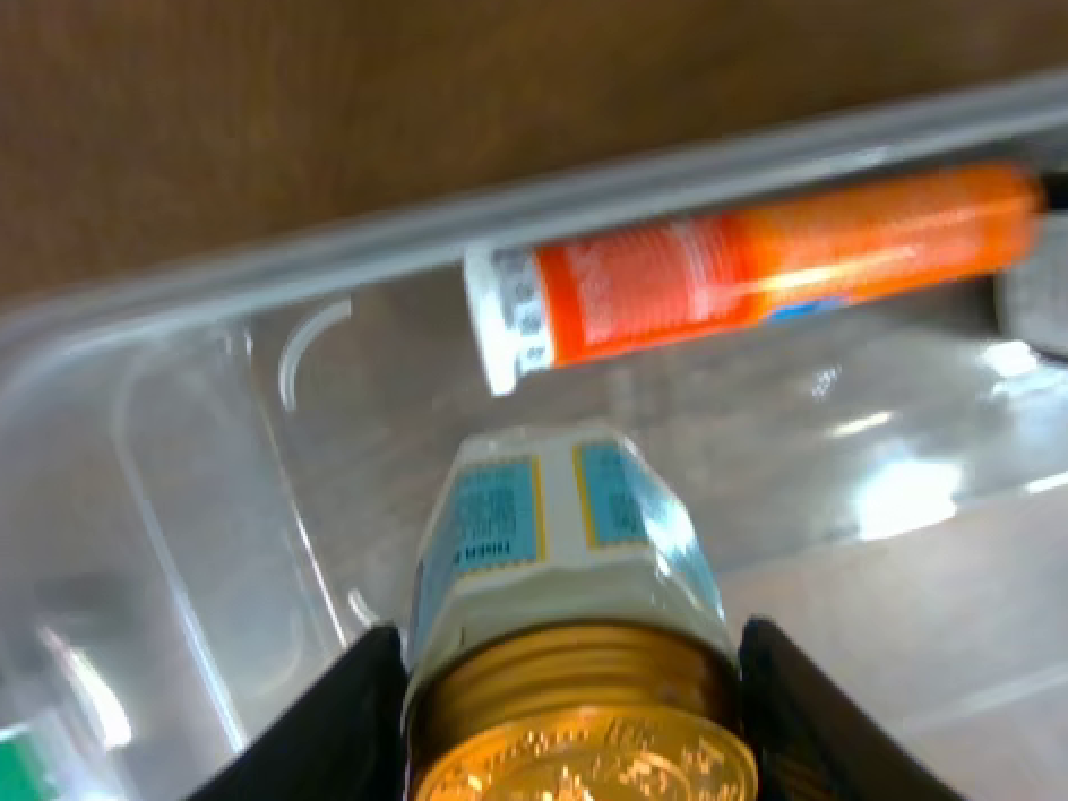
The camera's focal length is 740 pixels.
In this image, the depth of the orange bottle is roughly 0.158 m.
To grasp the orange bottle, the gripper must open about 0.025 m.
